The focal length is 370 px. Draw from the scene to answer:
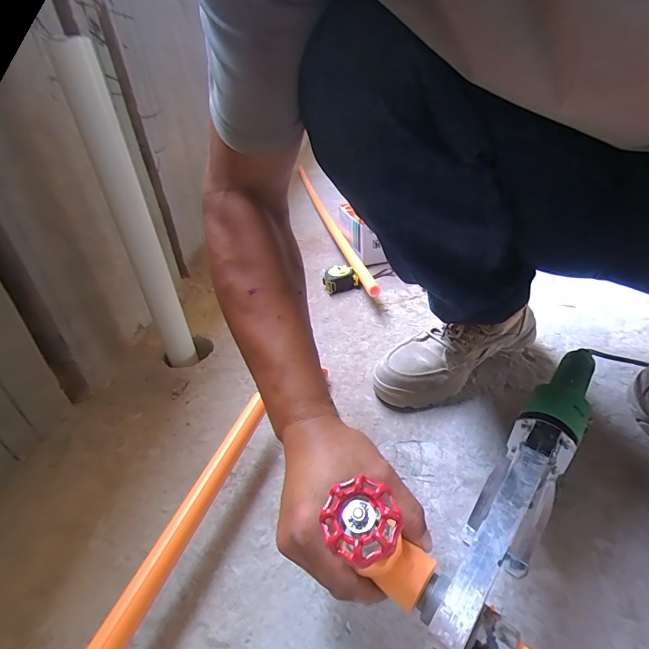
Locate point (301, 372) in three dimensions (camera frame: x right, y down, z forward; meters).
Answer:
(-0.019, 0.040, 0.306)

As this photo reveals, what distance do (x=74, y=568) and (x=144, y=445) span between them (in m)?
0.153

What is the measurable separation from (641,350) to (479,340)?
296mm

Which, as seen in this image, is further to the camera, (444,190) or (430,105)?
(444,190)

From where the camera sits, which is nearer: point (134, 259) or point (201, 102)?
point (134, 259)

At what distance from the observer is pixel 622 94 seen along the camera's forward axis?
0.165m

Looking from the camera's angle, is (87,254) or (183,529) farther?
(87,254)

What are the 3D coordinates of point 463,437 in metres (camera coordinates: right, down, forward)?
(0.178, 0.144, 0.472)

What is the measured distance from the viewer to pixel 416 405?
518mm

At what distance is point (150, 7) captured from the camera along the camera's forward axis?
0.820 meters

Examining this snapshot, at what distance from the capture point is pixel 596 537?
36.3 cm

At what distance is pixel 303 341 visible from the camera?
1.063 feet

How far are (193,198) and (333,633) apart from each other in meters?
0.991

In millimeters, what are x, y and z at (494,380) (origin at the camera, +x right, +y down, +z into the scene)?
(254, 84, 554)

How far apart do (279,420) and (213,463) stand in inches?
5.40

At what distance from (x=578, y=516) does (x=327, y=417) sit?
297 mm

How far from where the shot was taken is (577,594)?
1.056 ft

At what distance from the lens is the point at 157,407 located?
571mm

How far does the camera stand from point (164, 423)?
0.542 m

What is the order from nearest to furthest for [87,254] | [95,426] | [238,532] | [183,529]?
[183,529]
[238,532]
[95,426]
[87,254]

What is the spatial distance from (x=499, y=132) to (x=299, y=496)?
0.930 feet

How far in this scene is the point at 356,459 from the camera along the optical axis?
27.2 centimetres

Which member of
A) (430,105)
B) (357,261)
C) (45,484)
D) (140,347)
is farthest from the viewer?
(357,261)
